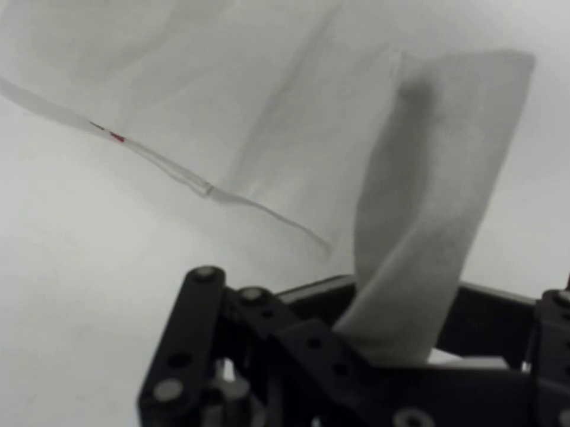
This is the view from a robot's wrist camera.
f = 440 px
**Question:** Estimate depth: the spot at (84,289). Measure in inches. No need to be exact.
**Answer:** 13 in

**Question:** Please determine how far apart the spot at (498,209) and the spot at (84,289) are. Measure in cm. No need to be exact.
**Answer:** 33 cm

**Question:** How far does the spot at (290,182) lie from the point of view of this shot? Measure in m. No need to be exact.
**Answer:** 0.32 m

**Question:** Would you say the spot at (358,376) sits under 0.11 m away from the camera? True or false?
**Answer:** true

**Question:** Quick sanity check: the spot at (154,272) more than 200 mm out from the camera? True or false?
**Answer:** true

